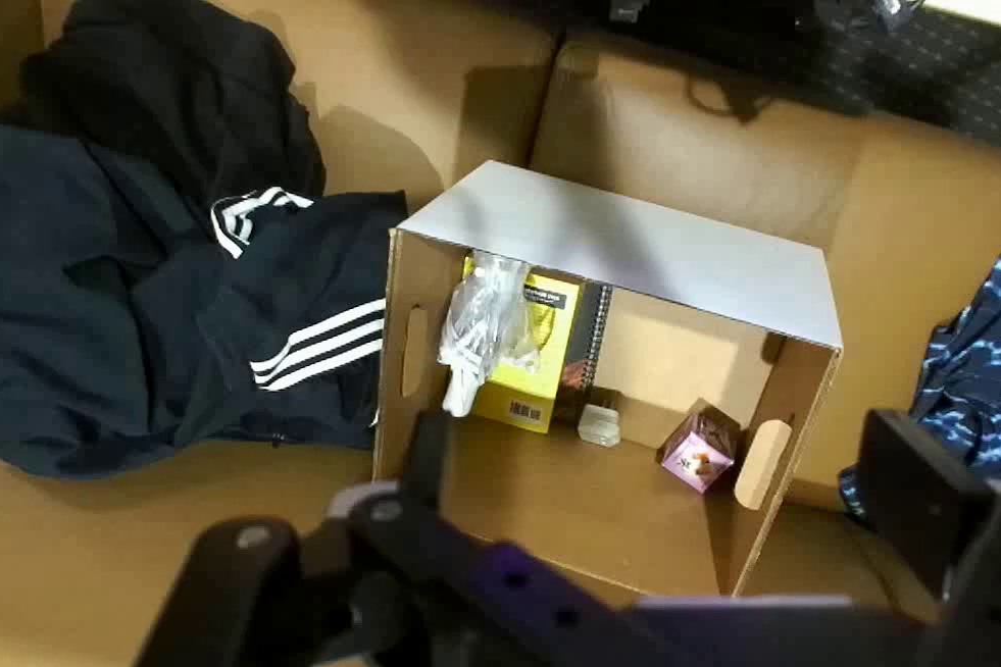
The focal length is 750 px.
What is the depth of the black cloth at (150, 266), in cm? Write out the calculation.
Actual size ≈ 43.6 cm
Edges: (18, 103), (293, 441)
Size in the image = sqrt((293 - 18)^2 + (441 - 103)^2) = 436 px
Depth = focal length * actual size / size in the image = 750 * 43.6 / 436 = 75.0 cm
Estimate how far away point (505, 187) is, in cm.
76.4
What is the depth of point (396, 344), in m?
0.69
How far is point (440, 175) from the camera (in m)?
0.84
